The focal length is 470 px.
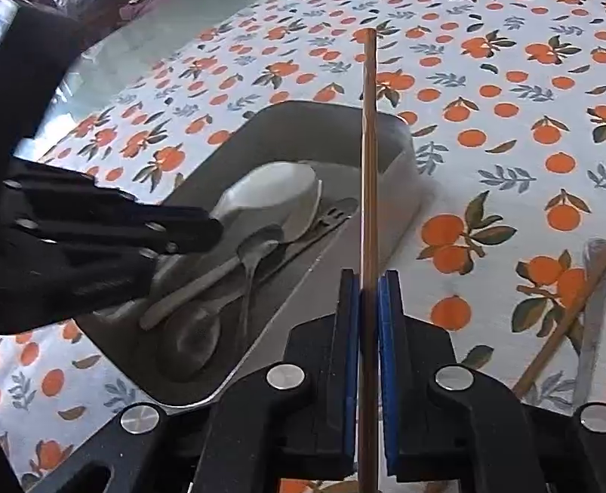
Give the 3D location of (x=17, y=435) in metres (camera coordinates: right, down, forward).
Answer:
(-0.195, 0.134, 0.253)

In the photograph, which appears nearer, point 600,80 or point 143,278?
point 143,278

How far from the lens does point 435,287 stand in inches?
9.72

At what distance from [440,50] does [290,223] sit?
271 mm

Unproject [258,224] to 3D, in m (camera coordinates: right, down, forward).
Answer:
(-0.026, -0.012, 0.270)

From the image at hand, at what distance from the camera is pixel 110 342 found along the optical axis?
9.67 inches

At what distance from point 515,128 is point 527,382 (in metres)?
0.200

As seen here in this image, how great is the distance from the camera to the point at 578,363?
0.189m

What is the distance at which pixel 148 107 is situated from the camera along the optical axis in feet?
1.711

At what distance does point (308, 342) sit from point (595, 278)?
191mm

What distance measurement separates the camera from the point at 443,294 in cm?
24.2

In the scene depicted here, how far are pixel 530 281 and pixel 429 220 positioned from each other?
3.00 inches

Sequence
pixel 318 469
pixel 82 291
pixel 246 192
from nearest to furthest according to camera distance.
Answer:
pixel 318 469
pixel 82 291
pixel 246 192

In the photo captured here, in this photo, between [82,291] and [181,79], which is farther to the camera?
[181,79]

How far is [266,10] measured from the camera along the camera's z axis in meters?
0.656

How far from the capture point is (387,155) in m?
0.292

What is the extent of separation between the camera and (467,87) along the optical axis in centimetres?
36.3

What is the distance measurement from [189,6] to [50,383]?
791 millimetres

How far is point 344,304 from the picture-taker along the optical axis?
0.110 meters

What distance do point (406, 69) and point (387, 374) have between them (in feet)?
1.263

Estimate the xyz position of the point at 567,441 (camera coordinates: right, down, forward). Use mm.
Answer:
(44, 36, 66)

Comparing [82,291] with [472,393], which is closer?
[472,393]

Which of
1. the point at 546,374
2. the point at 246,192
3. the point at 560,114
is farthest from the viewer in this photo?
the point at 560,114
